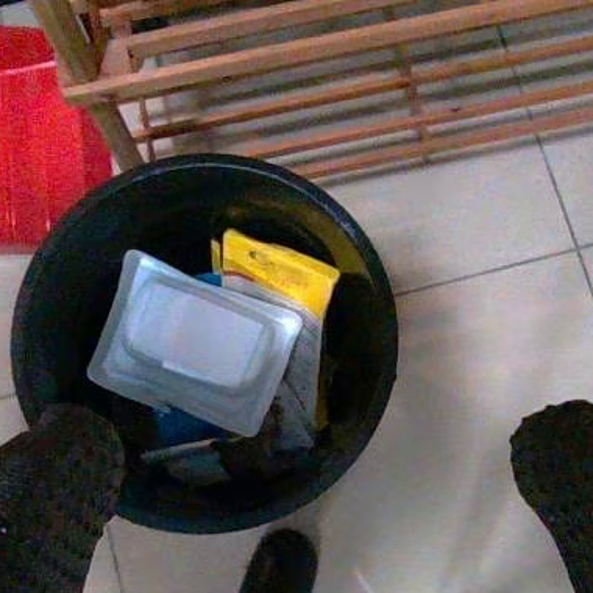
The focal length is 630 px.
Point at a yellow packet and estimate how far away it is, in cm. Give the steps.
Location: (273, 273)
Edges: (221, 243), (331, 295)
Apparent span = sqrt((331 - 221)**2 + (295 - 243)**2) = 122 px
Real span ~ 10.5 cm
Depth = focal length * real span / apparent span = 630 * 10.5 / 122 = 54.2 cm
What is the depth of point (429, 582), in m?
0.636
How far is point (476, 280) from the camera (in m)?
0.680
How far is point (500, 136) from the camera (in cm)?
66.6
